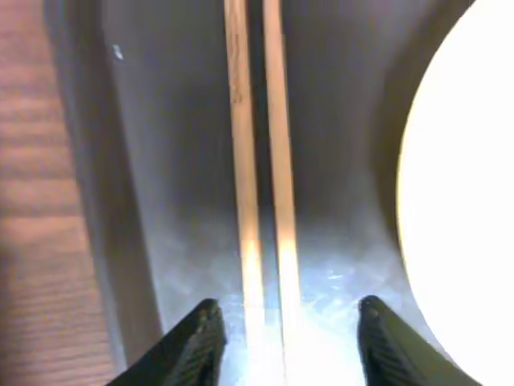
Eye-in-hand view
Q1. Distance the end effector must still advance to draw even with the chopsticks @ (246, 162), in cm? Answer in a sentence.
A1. Looking down the gripper's axis, the fingertips are behind the chopsticks @ (246, 162) by 5.6 cm.

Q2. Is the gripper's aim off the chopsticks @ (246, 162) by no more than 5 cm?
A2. yes

